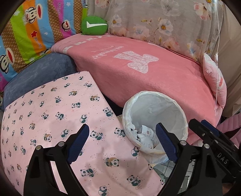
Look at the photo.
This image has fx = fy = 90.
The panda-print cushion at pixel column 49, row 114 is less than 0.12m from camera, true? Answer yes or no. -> No.
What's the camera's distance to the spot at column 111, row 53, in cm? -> 52cm.
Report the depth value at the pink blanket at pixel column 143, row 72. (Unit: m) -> About 0.41m from the camera.
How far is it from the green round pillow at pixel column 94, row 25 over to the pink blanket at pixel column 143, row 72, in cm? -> That's roughly 97cm.
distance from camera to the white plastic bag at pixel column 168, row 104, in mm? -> 360mm.
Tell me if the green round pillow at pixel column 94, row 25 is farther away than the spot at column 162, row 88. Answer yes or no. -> Yes.
